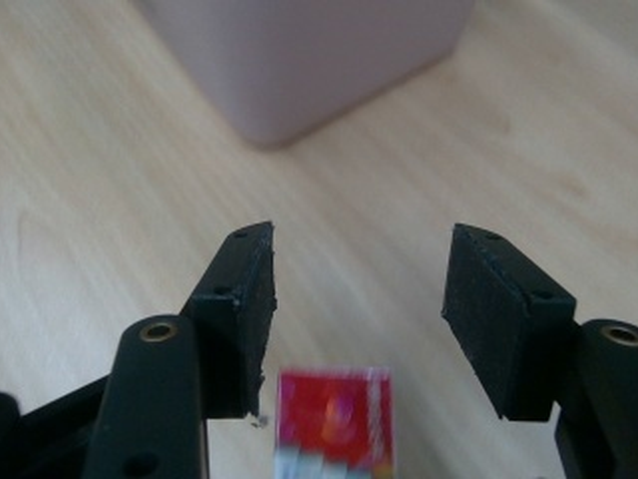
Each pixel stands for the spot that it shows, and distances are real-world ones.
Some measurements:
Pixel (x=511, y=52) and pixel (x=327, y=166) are 138 mm apart.
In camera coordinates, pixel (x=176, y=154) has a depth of 215 mm.
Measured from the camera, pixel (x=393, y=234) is 201 mm away.
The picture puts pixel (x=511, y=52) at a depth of 255 mm.
